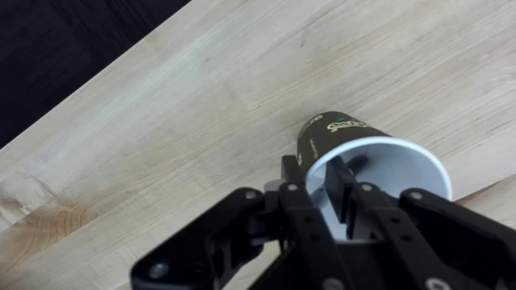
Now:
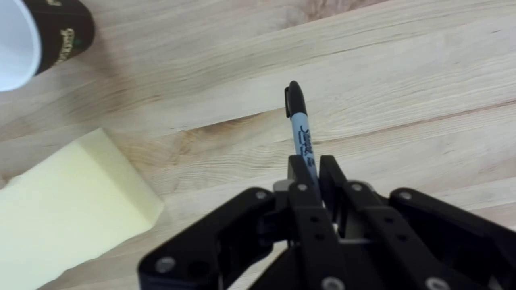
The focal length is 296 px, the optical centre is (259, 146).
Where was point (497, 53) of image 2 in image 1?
out of view
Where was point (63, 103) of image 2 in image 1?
hidden
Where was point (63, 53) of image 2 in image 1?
hidden
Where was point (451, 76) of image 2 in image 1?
out of view
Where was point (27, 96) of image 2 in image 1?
hidden
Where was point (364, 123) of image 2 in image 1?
out of view
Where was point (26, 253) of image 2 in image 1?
out of view
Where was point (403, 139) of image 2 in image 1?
out of view
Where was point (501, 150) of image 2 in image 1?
out of view
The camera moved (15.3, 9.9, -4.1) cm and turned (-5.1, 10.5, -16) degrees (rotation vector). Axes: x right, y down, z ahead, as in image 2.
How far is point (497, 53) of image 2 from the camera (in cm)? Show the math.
Same point in image 1: out of view, so can't triangulate
Depth by eye ≈ 32.5 cm
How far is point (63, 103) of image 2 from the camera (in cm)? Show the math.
Same point in image 1: hidden, so can't triangulate
Depth by eye ≈ 35.0 cm
